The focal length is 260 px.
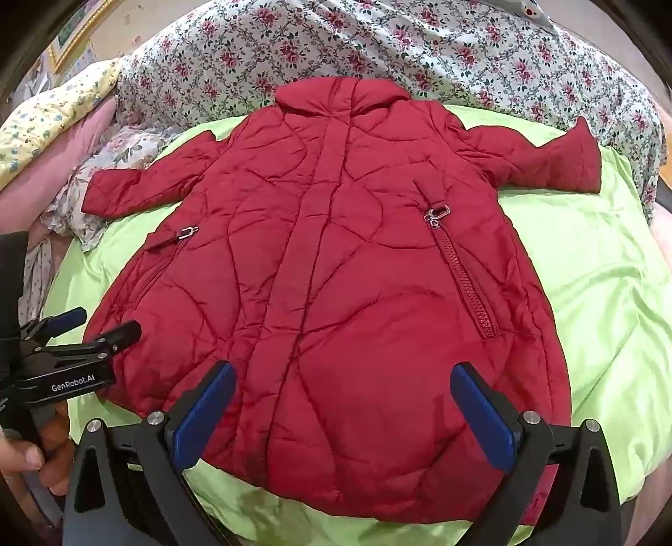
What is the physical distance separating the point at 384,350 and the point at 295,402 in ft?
0.249

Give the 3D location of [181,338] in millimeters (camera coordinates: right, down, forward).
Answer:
(-157, 50, 217)

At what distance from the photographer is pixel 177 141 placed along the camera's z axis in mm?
488

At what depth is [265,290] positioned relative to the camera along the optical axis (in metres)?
0.247

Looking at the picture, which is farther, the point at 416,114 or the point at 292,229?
the point at 416,114

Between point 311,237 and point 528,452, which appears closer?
point 528,452

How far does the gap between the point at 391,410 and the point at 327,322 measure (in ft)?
0.294

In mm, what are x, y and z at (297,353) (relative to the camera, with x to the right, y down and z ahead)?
(-35, 53, 204)

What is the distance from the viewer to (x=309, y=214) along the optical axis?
0.955 feet

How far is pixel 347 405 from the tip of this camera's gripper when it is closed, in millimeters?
53

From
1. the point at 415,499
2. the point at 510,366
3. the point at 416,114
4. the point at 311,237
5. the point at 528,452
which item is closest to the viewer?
the point at 528,452

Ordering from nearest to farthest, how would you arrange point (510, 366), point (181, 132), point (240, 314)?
1. point (510, 366)
2. point (240, 314)
3. point (181, 132)

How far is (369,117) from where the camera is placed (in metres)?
0.368

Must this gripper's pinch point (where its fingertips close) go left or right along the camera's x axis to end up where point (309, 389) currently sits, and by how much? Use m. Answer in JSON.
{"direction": "left", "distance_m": 0.024}

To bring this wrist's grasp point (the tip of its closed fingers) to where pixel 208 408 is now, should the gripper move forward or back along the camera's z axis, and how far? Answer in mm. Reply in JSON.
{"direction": "back", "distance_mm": 48}

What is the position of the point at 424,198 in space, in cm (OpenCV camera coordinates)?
(9.7, -10.3, 27.4)

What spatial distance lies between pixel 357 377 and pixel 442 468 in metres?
0.085

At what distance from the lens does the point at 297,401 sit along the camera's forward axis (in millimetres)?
177

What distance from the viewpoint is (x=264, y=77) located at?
409mm

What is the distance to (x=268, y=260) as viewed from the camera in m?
0.265

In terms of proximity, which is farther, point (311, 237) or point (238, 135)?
point (238, 135)

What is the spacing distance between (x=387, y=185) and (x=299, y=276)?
15.6 cm

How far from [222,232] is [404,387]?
0.266m

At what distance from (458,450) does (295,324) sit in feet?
0.536

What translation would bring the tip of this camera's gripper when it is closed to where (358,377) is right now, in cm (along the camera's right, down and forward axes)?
(1.1, 2.4, 3.9)

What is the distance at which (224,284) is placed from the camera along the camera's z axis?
252mm

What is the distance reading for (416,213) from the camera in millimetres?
259
